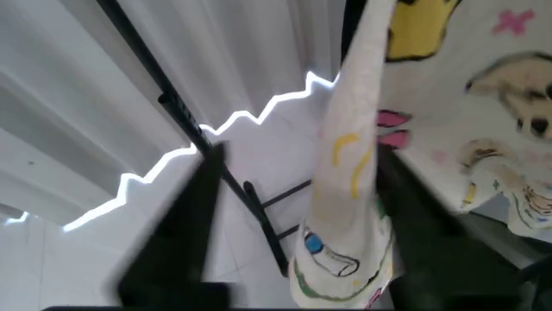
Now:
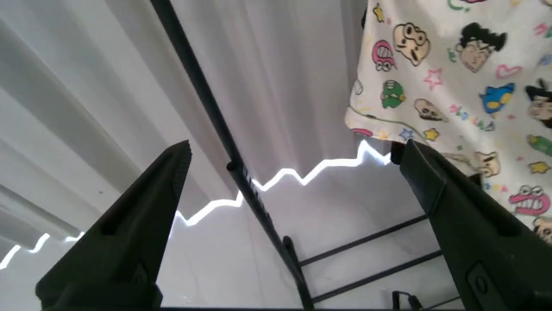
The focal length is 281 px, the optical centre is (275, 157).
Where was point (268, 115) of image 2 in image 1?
[212, 53]
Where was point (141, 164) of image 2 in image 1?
[76, 120]
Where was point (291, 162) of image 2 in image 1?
[243, 104]
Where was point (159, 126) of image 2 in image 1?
[87, 73]
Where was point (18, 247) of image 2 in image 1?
out of view
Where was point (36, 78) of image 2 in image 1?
out of view
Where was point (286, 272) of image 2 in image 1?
[250, 214]
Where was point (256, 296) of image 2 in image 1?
[222, 240]
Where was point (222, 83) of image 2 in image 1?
[152, 16]
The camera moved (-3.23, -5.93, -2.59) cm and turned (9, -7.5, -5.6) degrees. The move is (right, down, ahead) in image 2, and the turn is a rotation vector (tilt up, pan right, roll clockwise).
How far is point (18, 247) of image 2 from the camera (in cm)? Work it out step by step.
Match in image 1: out of view, so can't triangulate
Depth ≈ 132.7 cm
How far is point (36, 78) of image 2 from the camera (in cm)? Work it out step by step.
Match in image 1: out of view, so can't triangulate
Depth ≈ 75.1 cm
